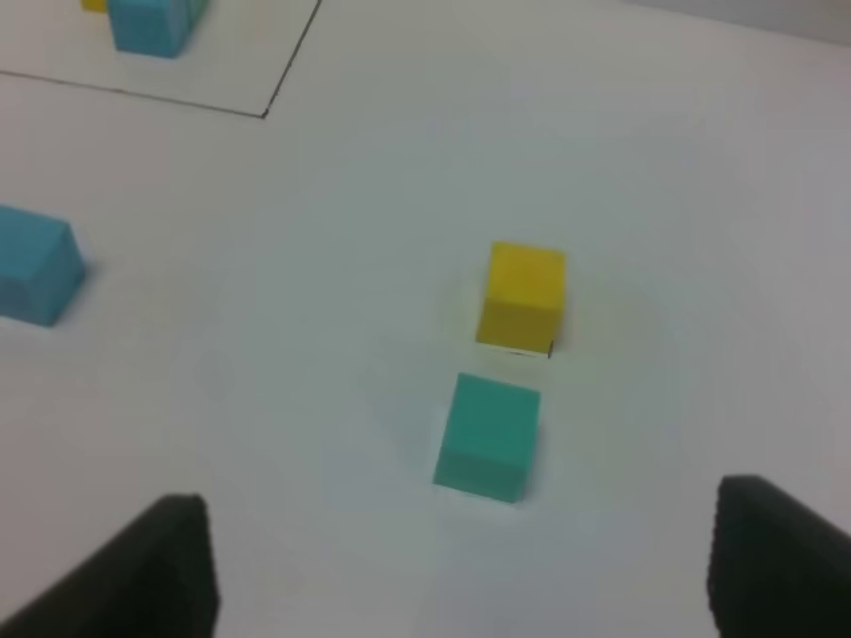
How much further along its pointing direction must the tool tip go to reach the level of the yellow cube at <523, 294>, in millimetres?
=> Approx. 283 millimetres
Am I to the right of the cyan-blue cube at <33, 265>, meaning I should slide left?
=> Yes
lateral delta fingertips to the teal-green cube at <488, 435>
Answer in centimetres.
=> Right: 2.6 centimetres
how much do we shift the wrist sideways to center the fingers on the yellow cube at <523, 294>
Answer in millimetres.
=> Right: 48 millimetres
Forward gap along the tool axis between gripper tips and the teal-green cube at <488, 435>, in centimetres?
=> Approx. 21.2 centimetres
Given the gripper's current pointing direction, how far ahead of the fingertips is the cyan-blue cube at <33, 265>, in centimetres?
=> Approx. 26.9 centimetres
